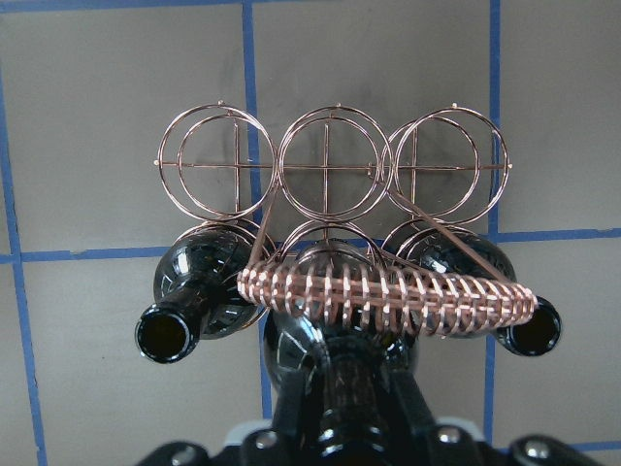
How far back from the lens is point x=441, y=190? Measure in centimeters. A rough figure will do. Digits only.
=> 45
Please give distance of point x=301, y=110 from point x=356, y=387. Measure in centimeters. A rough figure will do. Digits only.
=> 34
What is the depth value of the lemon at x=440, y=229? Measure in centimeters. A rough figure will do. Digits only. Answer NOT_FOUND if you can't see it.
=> NOT_FOUND
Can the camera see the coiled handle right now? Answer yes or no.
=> yes
